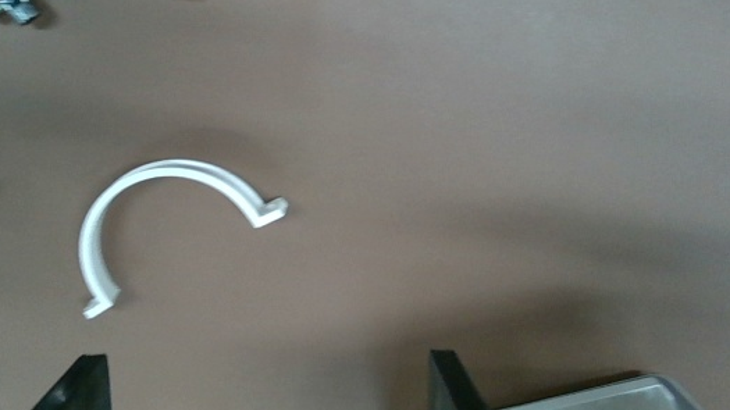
As seen by the hand camera, should the hand move up or down to line up on the clip located at (173,168)?
A) up
B) down
Answer: A
How far should you strafe to line up with the clip located at (173,168)?
A) left: 9.8 cm
B) right: 9.8 cm
Answer: A
Along the direction of approach, how far does the clip located at (173,168) lie ahead of the tips?
A) 44.0 cm
B) 17.3 cm
C) 27.6 cm
Answer: C
